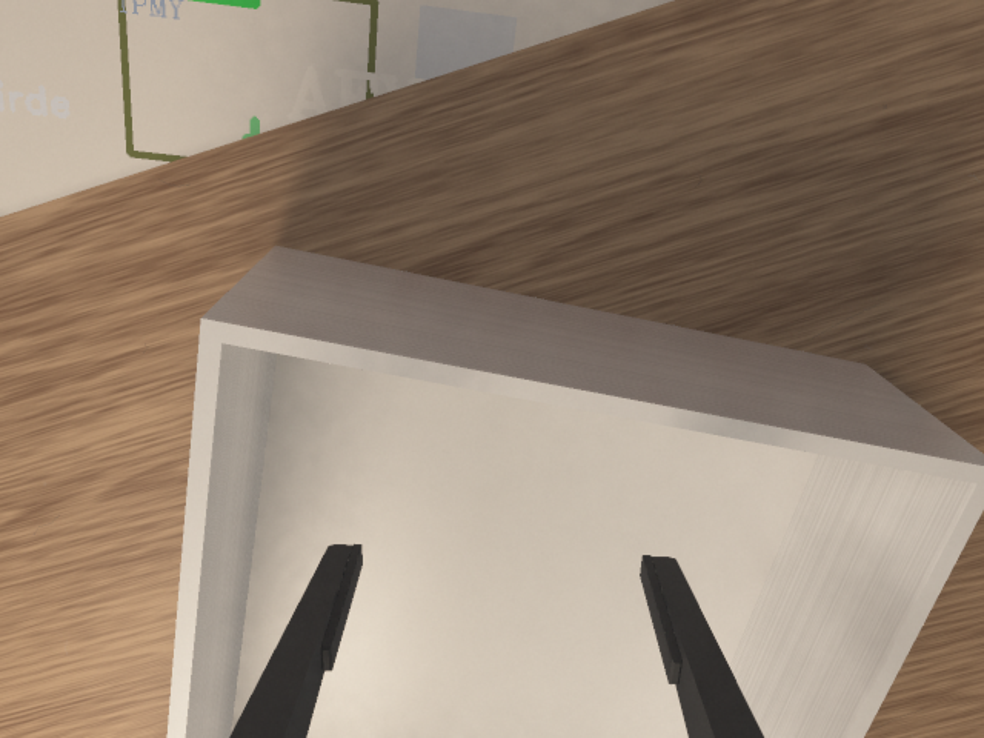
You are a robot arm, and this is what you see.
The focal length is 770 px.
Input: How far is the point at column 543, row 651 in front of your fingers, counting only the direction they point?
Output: Something like 6.8 centimetres.
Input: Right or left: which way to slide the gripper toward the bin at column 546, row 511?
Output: The answer is right.
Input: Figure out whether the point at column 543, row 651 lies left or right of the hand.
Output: Right, judging by the image.
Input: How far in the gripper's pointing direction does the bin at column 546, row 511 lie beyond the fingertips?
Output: About 6.7 centimetres along the axis.
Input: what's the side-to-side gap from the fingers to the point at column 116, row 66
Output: About 10.3 centimetres left, I think.
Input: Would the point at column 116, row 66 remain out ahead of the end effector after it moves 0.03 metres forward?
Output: Yes.
